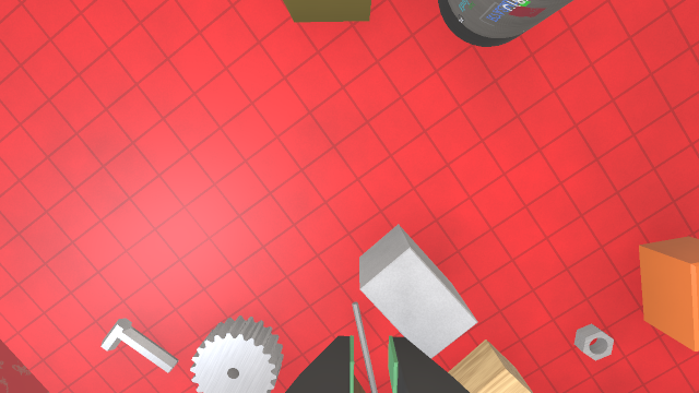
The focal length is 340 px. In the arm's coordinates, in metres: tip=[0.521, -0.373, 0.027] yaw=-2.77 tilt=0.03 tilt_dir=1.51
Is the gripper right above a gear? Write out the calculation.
Gear: pixel (240, 353)
Going straight down, the gripper lands at: (367, 306)
Offset right in the picture ~ -0.071 m
Offset up in the picture ~ -0.020 m
Picture right, in the arm's axes = (cos(yaw), sin(yaw)) = (cos(-2.77), sin(-2.77)) = (-0.932, -0.363)
Picture up, in the arm's axes = (-sin(yaw), cos(yaw)) = (0.363, -0.932)
Move = offset right * picture right + offset up * picture up = -0.071 * (-0.932, -0.363) + (-0.020) * (0.363, -0.932) = (0.059, 0.044) m
New position = tip + move = (0.521, -0.373) + (0.059, 0.044) = (0.580, -0.329) m
Length of the move = sqrt(0.059**2 + 0.044**2) = 0.074 m
Lined up (within 0.02 m)? 0.074 >= 0.02, so no
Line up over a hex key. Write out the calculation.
Hex key: pixel (138, 344)
Going straight down, the gripper lands at: (367, 306)
Offset right in the picture ~ -0.137 m
Offset up in the picture ~ -0.023 m
Picture right, in the arm's axes = (cos(yaw), sin(yaw)) = (cos(-2.77), sin(-2.77)) = (-0.932, -0.363)
Picture up, in the arm's axes = (-sin(yaw), cos(yaw)) = (0.363, -0.932)
Move = offset right * picture right + offset up * picture up = -0.137 * (-0.932, -0.363) + (-0.023) * (0.363, -0.932) = (0.119, 0.071) m
New position = tip + move = (0.521, -0.373) + (0.119, 0.071) = (0.640, -0.302) m
Length of the move = sqrt(0.119**2 + 0.071**2) = 0.139 m
Lined up before moving (within 0.02 m)? 0.139 >= 0.02, so no
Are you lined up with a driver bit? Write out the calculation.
Driver bit: pixel (364, 347)
Going straight down, the gripper lands at: (367, 306)
Offset right in the picture ~ -0.002 m
Offset up in the picture ~ -0.025 m
Picture right, in the arm's axes = (cos(yaw), sin(yaw)) = (cos(-2.77), sin(-2.77)) = (-0.932, -0.363)
Picture up, in the arm's axes = (-sin(yaw), cos(yaw)) = (0.363, -0.932)
Move = offset right * picture right + offset up * picture up = -0.002 * (-0.932, -0.363) + (-0.025) * (0.363, -0.932) = (-0.007, 0.024) m
New position = tip + move = (0.521, -0.373) + (-0.007, 0.024) = (0.514, -0.349) m
Length of the move = sqrt((-0.007)**2 + 0.024**2) = 0.025 m
Lined up (within 0.02 m)? 0.025 >= 0.02, so no
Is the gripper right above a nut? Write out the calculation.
Nut: pixel (597, 346)
Going straight down, the gripper lands at: (367, 306)
Offset right in the picture ~ 0.136 m
Offset up in the picture ~ -0.021 m
Picture right, in the arm's axes = (cos(yaw), sin(yaw)) = (cos(-2.77), sin(-2.77)) = (-0.932, -0.363)
Picture up, in the arm's axes = (-sin(yaw), cos(yaw)) = (0.363, -0.932)
Move = offset right * picture right + offset up * picture up = 0.136 * (-0.932, -0.363) + (-0.021) * (0.363, -0.932) = (-0.134, -0.030) m
New position = tip + move = (0.521, -0.373) + (-0.134, -0.030) = (0.387, -0.403) m
Length of the move = sqrt((-0.134)**2 + (-0.030)**2) = 0.137 m
Lined up (within 0.02 m)? 0.137 >= 0.02, so no
